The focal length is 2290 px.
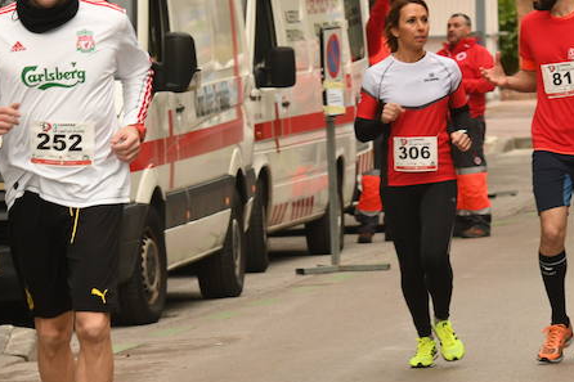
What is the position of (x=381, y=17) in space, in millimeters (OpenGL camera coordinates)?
(832, 1531, -20120)

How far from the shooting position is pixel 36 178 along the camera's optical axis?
26.3ft

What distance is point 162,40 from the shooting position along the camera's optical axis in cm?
1280

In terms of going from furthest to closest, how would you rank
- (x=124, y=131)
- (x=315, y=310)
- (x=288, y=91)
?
(x=288, y=91) → (x=315, y=310) → (x=124, y=131)

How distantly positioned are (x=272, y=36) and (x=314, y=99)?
3.34ft

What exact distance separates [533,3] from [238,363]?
8.17 feet

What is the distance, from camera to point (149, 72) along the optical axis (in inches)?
328

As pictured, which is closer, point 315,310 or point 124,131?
point 124,131

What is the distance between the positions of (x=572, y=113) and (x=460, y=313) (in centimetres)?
283

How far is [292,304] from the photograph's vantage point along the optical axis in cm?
1491

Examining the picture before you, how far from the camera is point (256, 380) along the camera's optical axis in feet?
36.9

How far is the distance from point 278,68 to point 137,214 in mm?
2788

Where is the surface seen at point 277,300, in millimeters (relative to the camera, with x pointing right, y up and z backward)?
(-64, -729, -15275)

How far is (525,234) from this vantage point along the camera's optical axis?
1910cm

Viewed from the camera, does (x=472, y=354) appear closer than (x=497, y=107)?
Yes

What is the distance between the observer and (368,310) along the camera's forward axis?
14.1 metres

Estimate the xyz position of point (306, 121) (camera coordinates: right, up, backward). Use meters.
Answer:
(0.16, 0.55, -18.13)

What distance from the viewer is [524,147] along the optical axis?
3215cm

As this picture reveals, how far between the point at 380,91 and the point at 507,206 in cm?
1123

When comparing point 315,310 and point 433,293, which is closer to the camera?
point 433,293

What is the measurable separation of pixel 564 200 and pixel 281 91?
22.0 feet

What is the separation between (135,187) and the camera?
1332 centimetres

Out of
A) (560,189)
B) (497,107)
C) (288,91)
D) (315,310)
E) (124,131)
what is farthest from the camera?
(497,107)
